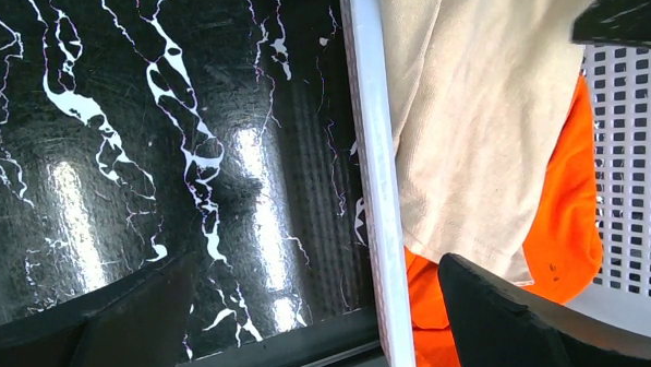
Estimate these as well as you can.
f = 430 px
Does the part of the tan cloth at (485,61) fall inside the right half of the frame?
yes
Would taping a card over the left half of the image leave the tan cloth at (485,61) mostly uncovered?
yes
